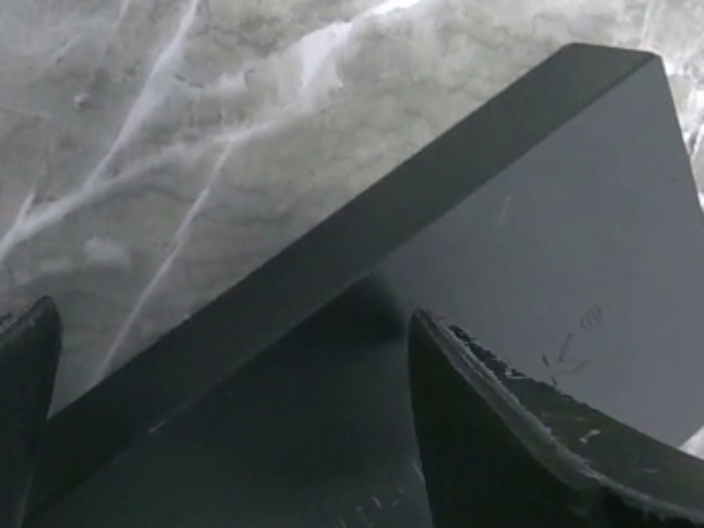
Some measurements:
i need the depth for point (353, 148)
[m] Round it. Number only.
0.17
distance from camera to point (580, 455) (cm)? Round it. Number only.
8
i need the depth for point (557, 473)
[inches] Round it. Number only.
3
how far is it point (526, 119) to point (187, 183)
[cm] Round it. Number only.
7
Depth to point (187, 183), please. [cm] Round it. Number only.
15
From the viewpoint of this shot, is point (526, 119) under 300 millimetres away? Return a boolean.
True
